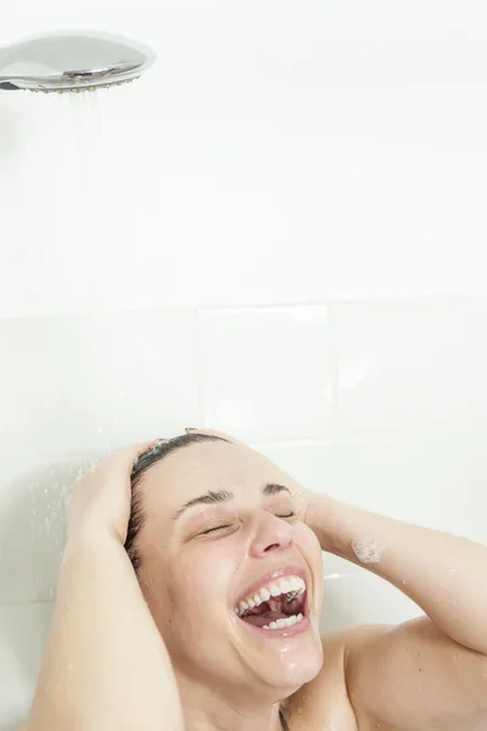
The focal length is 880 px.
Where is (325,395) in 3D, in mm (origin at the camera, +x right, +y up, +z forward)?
(128, -46, 1372)

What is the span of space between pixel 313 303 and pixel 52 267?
0.39m

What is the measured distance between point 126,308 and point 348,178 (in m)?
0.39

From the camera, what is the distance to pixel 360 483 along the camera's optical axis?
1396mm

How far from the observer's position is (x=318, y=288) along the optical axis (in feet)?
4.42

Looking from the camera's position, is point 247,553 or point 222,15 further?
point 222,15

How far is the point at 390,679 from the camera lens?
107 centimetres

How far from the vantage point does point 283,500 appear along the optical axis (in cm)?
104

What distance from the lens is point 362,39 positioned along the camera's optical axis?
4.27 feet

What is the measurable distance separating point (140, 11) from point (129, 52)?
28cm

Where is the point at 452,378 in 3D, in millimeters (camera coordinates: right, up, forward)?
(331, -20, 1398)

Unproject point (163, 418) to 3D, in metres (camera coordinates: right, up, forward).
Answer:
(-0.12, -0.08, 1.34)

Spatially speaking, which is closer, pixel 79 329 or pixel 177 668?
pixel 177 668

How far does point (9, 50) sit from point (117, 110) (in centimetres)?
26

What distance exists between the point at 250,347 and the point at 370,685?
0.51 metres

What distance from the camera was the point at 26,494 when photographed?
133 cm

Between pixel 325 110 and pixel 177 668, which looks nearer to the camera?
pixel 177 668

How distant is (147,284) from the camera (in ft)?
4.30

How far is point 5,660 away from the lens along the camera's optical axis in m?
1.35

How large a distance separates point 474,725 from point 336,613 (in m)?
0.36

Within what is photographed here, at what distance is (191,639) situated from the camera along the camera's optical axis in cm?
95
